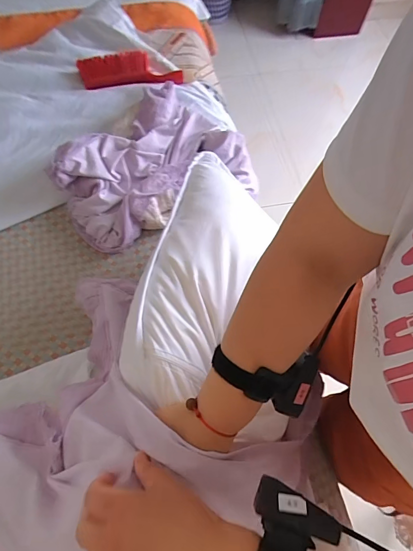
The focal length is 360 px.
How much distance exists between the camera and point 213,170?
2.072ft

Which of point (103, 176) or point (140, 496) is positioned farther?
point (103, 176)

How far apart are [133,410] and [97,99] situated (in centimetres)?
73.5

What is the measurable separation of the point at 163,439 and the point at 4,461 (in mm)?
238

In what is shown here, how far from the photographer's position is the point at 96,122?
0.80 m

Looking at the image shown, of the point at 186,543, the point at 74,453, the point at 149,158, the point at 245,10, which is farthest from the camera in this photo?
the point at 245,10

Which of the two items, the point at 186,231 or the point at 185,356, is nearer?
the point at 185,356

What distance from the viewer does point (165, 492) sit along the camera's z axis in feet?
1.10

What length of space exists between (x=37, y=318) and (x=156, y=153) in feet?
1.39

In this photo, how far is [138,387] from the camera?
18.22 inches

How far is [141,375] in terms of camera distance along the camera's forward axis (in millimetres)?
459

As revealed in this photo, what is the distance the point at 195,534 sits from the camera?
1.013 feet

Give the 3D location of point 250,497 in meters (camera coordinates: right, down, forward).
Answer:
(0.049, 0.244, 0.397)

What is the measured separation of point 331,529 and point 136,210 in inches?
24.23

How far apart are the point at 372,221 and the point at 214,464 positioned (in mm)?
291

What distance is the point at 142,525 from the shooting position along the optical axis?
1.036 ft

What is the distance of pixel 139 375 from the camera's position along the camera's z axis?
461 mm

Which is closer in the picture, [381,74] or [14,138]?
[381,74]

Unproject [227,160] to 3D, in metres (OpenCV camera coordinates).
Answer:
(0.047, -0.258, 0.811)

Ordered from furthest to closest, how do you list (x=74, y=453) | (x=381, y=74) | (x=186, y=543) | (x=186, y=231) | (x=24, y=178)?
1. (x=24, y=178)
2. (x=186, y=231)
3. (x=74, y=453)
4. (x=186, y=543)
5. (x=381, y=74)

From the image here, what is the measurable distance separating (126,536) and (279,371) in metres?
0.20

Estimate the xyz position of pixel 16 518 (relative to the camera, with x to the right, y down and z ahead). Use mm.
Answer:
(-227, 290, 430)

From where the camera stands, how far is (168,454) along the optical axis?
377 millimetres
